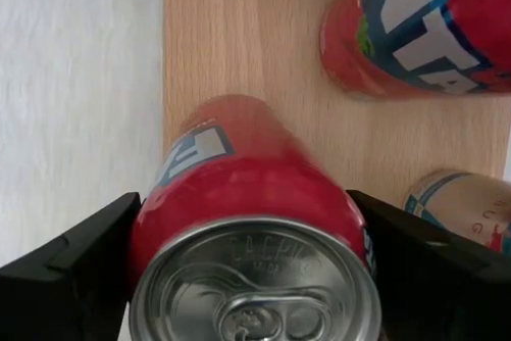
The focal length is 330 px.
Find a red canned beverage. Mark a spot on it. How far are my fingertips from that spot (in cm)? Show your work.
Where the fingertips would meet: at (241, 214), depth ~ 10.9 cm
Red canned beverage: at (251, 257), depth ~ 7.1 cm
Ahead = object depth - fingertip depth = 7.1 - 10.9 = -3.8 cm
Right of the fingertips ~ -0.2 cm
Down from the fingertips ~ 0.3 cm
Straight-line distance = sqrt(ahead**2 + right**2 + down**2) = sqrt((-3.8)**2 + (-0.2)**2 + 0.3**2) = 3.8 cm
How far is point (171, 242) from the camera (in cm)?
6.9
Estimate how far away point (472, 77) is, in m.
0.087
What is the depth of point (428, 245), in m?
0.073
